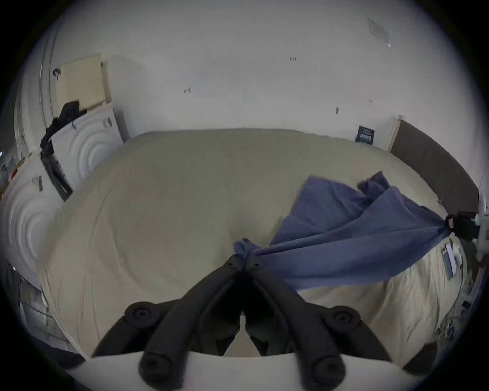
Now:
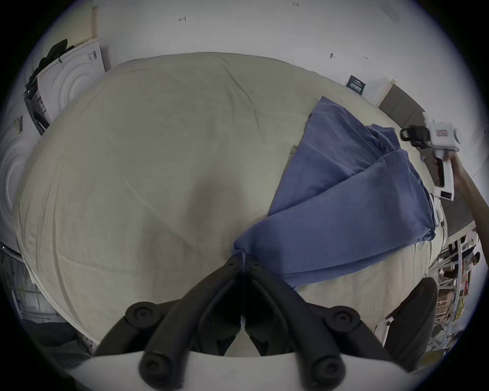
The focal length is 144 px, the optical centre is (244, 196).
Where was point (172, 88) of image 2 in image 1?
[174, 223]
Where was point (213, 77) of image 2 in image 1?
[213, 201]
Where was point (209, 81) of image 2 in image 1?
[209, 212]
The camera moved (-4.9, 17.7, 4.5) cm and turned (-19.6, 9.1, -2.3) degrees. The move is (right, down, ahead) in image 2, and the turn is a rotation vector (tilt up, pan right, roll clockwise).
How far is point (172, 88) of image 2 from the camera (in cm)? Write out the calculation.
Same point in image 1: (174, 223)
Lens distortion: too large to triangulate
Depth ≈ 21.7 cm
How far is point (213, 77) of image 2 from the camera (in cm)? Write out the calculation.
Same point in image 1: (213, 201)
Lens distortion: too large to triangulate
Depth ≈ 25.9 cm
